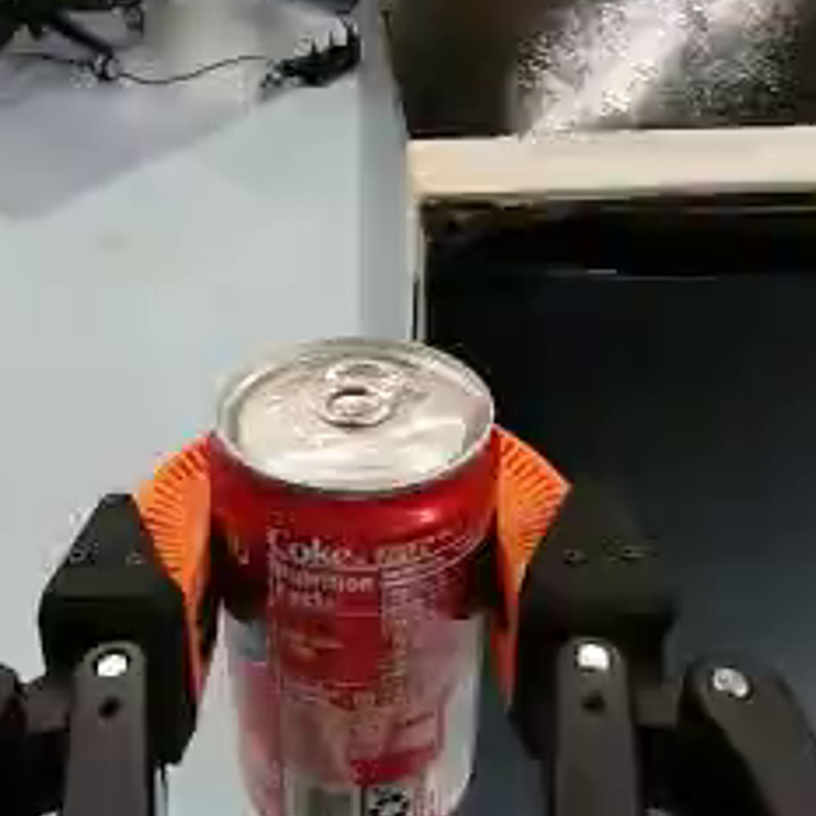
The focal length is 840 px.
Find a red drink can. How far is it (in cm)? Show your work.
Pixel: (348, 450)
Edges: (225, 598), (478, 598)
Size in the image = 478 - 225 = 253 px
Real size ≈ 4.6 cm
Distance = focal length · real size / size in the image = 840 · 4.6 / 253 = 15.3 cm
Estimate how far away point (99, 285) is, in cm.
160.0
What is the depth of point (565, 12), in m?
0.543
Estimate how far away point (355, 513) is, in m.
0.137
